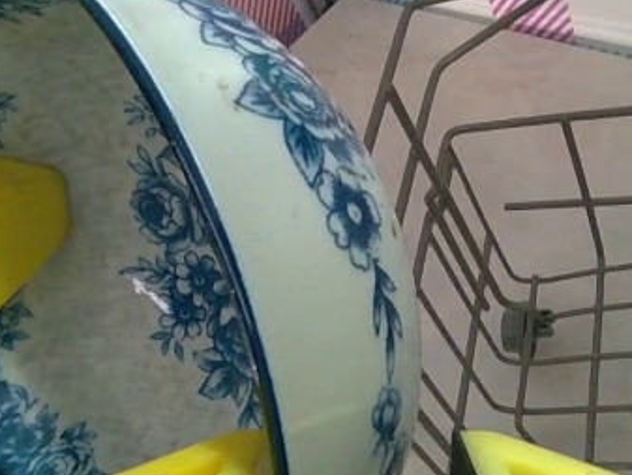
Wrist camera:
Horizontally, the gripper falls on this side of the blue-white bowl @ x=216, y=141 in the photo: right
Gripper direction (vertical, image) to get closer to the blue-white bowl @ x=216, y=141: up.
